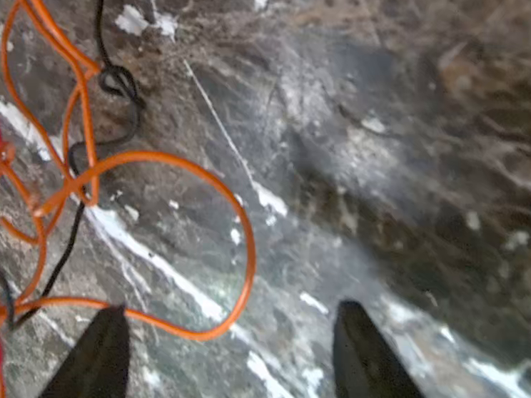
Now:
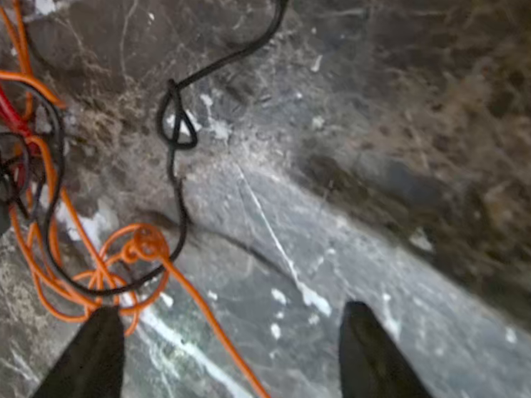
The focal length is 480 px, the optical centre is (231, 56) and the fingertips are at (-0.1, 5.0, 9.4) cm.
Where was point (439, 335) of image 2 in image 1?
[397, 227]
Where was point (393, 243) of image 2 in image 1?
[345, 129]
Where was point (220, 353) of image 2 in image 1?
[185, 264]
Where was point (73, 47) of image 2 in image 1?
out of view
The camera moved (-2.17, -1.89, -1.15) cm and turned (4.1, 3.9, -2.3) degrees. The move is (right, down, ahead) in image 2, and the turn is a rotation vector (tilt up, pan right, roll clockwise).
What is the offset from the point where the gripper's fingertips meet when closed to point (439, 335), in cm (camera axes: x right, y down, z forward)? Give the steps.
Match in image 1: (397, 227)
Lens distortion: small
Without the rotation = (397, 227) rotated by (-4.1, -3.9, 2.3) degrees = (358, 269)
Parallax in x = 358 - 439 = -81 px
Pixels from centre = 358 - 231 = 127 px
Depth = (focal length · move right - pixels from centre · move ahead) / parallax = (480 · (-2.17) - 127 · (-1.15)) / (-81) = (-1041.6 - (-146.05)) / (-81) = -895.55 / (-81) = 11.1 cm
Right of the camera ≈ 4.8 cm
Down from the camera ≈ 6.1 cm
From the fingertips = (right, down, depth) - fingertips = (4.8, 6.1, 11.1) - (-0.1, 5.0, 9.4) = (4.9, 1.1, 1.7) cm
Between the fingers? maybe
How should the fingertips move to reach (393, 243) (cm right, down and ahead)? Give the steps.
Match in image 1: (345, 129)
Lens distortion: small
Without the rotation = (345, 129) rotated by (-4.1, -3.9, 2.3) degrees = (309, 167)
Parallax in x = 309 - 393 = -84 px
Pixels from centre = 309 - 231 = 78 px
Depth = (focal length · move right - pixels from centre · move ahead) / parallax = (480 · (-2.17) - 78 · (-1.15)) / (-84) = (-1041.6 - (-89.7)) / (-84) = -951.9 / (-84) = 11.3 cm
Right of the camera ≈ 3.8 cm
Down from the camera ≈ 4.1 cm
From the fingertips = (right, down, depth) - fingertips = (3.8, 4.1, 11.3) - (-0.1, 5.0, 9.4) = (3.9, -0.9, 1.9) cm
Between the fingers? no
